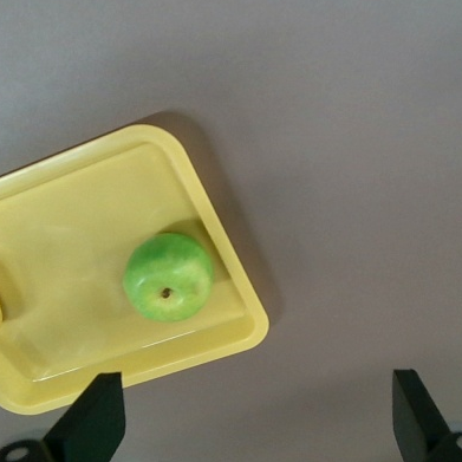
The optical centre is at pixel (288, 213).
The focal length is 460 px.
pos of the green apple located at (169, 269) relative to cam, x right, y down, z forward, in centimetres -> [-10.3, 4.9, 39.6]
